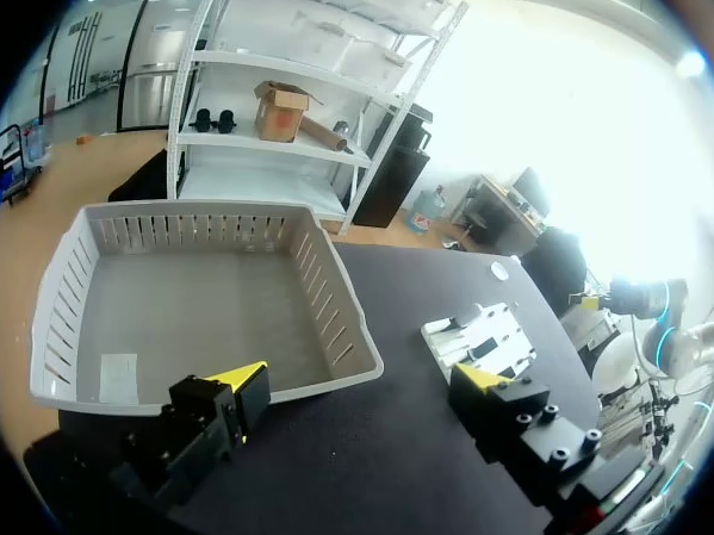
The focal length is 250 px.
[request] Compare the depth of the spot at (x=536, y=290) and the spot at (x=337, y=373). Which is farther?
[reply] the spot at (x=536, y=290)
[request] So is the spot at (x=464, y=442) further from the camera than 0.5 m, would you say? Return a boolean.
[reply] false
[request] Work out which of the spot at (x=458, y=453) and the spot at (x=370, y=163) is closer to the camera.
[reply] the spot at (x=458, y=453)
[request] Determine whether the spot at (x=337, y=466) is located at a distance greater than 0.4 m from the camera. Return a boolean.
[reply] false
[request] What's the range from the camera to the spot at (x=540, y=138)?
[reply] 2.163 m
